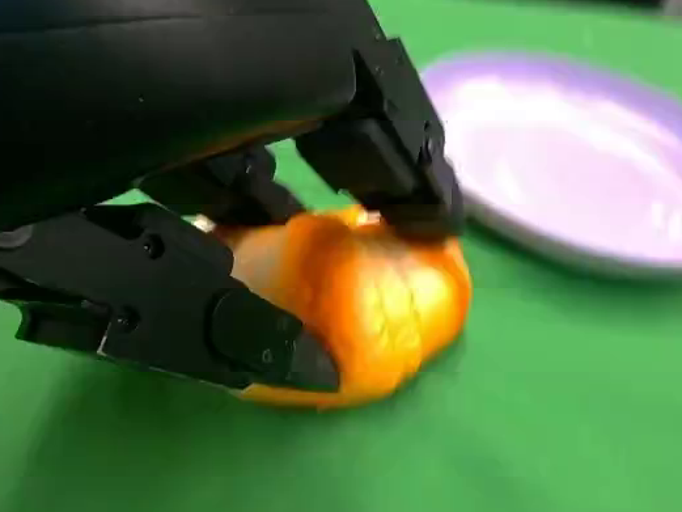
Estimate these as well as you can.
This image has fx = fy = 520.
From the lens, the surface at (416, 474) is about 5.7 inches away.
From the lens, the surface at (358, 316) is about 5.3 inches away.
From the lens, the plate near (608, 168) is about 10.2 inches away.
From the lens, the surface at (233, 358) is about 4.0 inches away.
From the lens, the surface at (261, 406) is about 6.1 inches away.
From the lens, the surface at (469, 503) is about 5.5 inches away.
